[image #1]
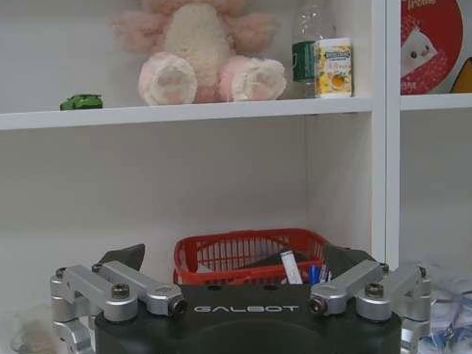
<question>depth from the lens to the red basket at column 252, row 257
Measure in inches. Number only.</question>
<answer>28.4</answer>
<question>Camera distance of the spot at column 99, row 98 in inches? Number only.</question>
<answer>20.0</answer>
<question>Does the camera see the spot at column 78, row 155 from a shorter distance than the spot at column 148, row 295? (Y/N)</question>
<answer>N</answer>
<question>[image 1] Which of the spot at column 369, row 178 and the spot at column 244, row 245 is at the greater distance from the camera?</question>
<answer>spot at column 244, row 245</answer>
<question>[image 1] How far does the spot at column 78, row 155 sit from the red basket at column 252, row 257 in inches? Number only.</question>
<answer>14.4</answer>
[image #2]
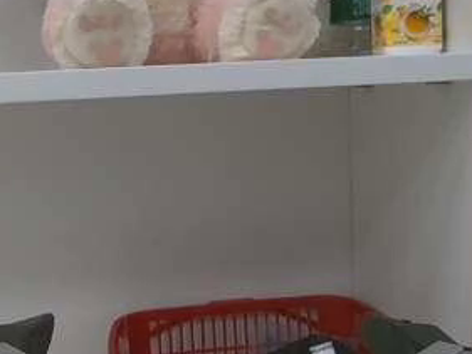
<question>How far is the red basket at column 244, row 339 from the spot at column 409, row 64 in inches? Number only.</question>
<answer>14.0</answer>
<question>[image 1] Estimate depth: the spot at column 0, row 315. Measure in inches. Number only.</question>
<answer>26.1</answer>
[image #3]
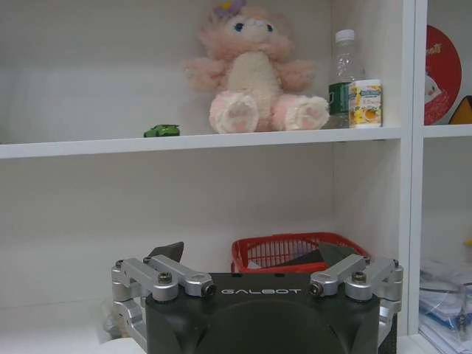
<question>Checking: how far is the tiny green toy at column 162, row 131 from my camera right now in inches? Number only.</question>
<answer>18.6</answer>
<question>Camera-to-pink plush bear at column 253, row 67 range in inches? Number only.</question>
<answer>20.8</answer>
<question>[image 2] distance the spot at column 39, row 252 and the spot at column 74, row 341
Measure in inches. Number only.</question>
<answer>3.9</answer>
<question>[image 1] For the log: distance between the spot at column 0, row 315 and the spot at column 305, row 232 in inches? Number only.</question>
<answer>22.5</answer>
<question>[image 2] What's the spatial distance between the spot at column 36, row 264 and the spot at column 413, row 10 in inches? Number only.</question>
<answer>16.4</answer>
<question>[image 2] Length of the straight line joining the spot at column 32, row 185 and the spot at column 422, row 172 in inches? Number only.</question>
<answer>14.1</answer>
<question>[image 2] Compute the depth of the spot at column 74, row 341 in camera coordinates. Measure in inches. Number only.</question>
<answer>26.0</answer>
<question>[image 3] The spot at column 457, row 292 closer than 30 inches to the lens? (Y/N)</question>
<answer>Y</answer>
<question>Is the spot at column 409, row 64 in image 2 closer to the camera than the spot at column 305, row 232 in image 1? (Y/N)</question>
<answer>Y</answer>
